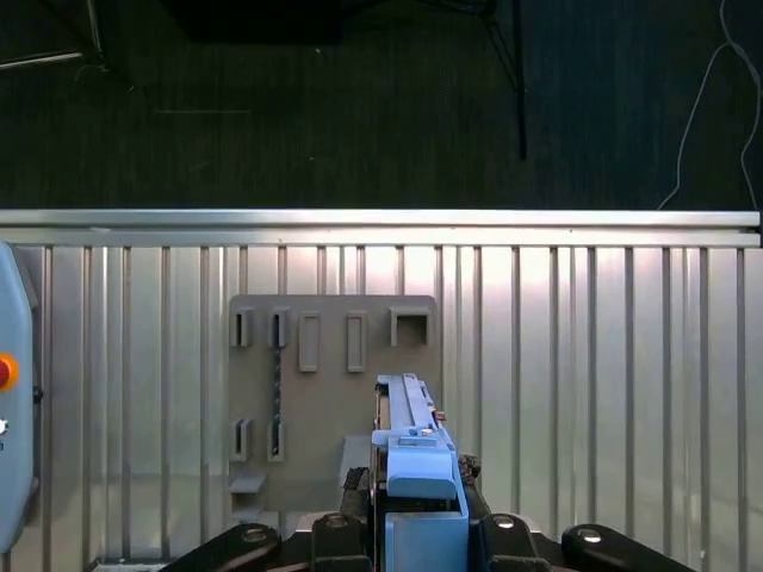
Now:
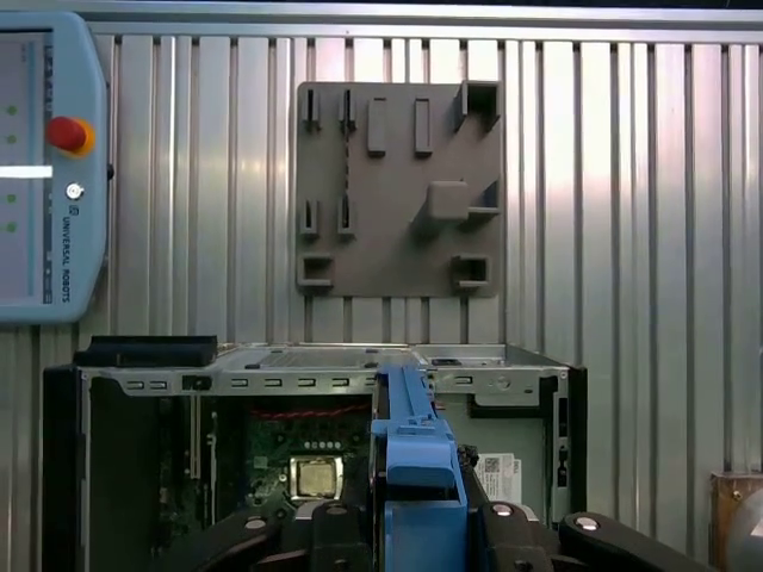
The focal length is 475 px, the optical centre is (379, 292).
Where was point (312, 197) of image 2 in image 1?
[244, 415]
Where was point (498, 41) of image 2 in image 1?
[435, 246]
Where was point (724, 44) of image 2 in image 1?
[665, 247]
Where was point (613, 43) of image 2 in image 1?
[552, 247]
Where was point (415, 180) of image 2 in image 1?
[348, 395]
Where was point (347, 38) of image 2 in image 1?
[280, 246]
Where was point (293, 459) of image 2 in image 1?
out of view
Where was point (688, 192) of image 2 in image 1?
[627, 398]
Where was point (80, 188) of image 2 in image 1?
[4, 422]
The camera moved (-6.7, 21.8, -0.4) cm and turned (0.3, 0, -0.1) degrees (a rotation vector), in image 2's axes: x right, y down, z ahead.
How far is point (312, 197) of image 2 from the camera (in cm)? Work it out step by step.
Match in image 1: (244, 415)
Lens distortion: small
Corrected for the turn = (244, 415) rotated by (-0.3, 0, 0.1) degrees = (244, 417)
Shift in y = 417 - 197 = 220 px
Pixels from centre = 417 - 292 = 125 px
Depth = (focal length × move down - pixels from centre × move ahead) / shift = (475 × 21.8 - 125 × (-0.4)) / 220 = (10355 - (-50)) / 220 = 10405 / 220 = 47.3 cm
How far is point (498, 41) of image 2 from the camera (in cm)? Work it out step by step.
Match in image 1: (435, 246)
Lens distortion: small
Corrected for the turn = (435, 246) rotated by (-0.3, 0, 0.1) degrees = (435, 249)
Shift in y = 249 - 41 = 208 px
Pixels from centre = 249 - 292 = -43 px
Depth = (focal length × move down - pixels from centre × move ahead) / shift = (475 × 21.8 - (-43) × (-0.4)) / 208 = (10355 - 17.2) / 208 = 10337.8 / 208 = 49.7 cm
